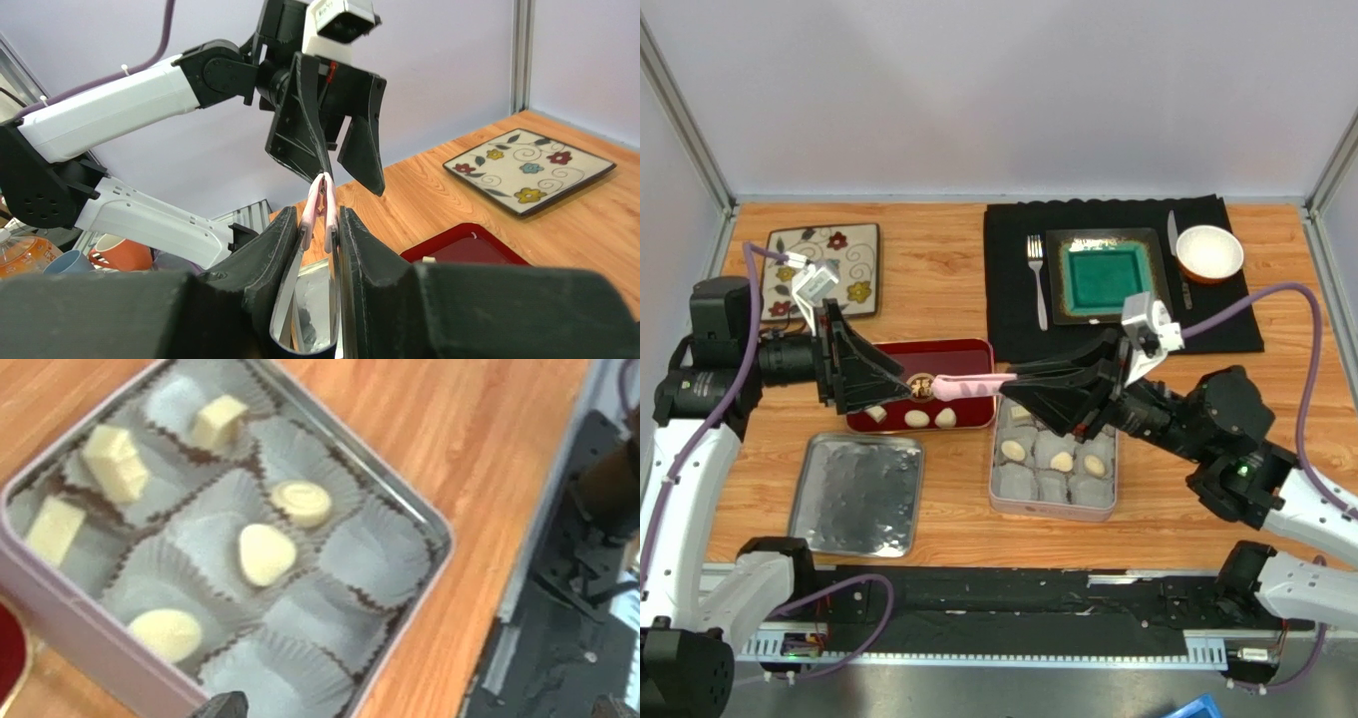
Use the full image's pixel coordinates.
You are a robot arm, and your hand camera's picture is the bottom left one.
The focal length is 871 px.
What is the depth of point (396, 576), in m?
0.491
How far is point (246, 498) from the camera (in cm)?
45.7
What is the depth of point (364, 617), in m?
0.468
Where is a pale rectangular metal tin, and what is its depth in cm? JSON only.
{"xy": [99, 647], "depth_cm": 37.6}
